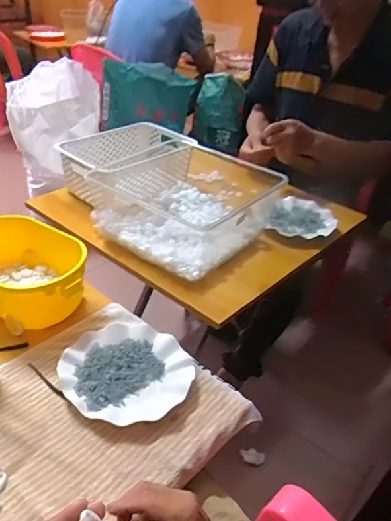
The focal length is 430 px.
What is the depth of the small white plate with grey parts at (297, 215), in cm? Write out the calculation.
Endpoints: (270, 212), (336, 228)
Real size ≈ 16.2 cm
Size in the image = √((336 - 270)² + (228 - 212)²) = 68 px
Depth = focal length × real size / size in the image = 430 × 16.2 / 68 = 102.4 cm
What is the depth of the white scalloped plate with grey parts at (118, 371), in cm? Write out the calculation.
Endpoints: (56, 371), (196, 371)
Real size ≈ 20.0 cm
Size in the image = 196 - 56 = 140 px
Depth = focal length × real size / size in the image = 430 × 20.0 / 140 = 61.4 cm
